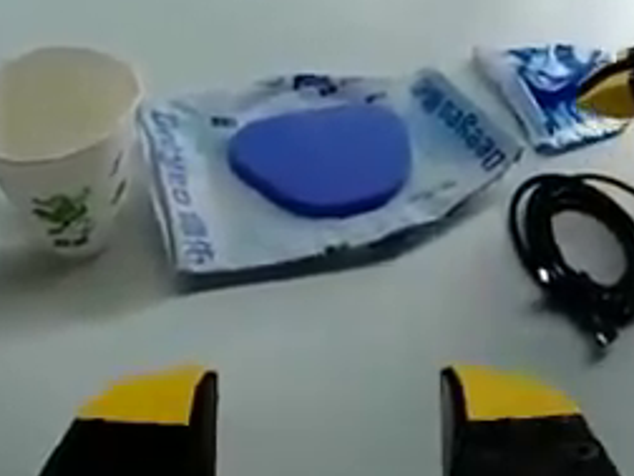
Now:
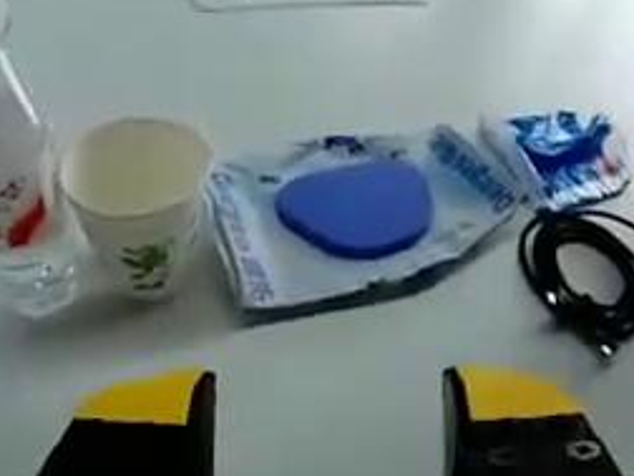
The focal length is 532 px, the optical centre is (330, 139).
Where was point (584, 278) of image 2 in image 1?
[582, 253]
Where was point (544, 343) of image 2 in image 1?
[533, 324]
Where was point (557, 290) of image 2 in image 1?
[551, 266]
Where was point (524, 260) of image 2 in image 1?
[514, 229]
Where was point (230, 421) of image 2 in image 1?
hidden
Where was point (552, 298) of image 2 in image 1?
[544, 275]
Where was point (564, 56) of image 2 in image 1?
[569, 5]
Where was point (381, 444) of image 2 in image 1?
[330, 440]
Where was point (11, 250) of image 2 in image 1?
out of view
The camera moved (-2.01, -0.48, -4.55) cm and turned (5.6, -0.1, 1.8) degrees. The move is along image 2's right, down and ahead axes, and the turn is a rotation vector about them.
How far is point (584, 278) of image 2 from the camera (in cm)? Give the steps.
Match in image 1: (582, 253)
Lens distortion: too large to triangulate
Estimated depth ≈ 33.8 cm
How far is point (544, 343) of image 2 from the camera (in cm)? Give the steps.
Match in image 1: (533, 324)
Lens distortion: too large to triangulate
Estimated depth ≈ 29.0 cm
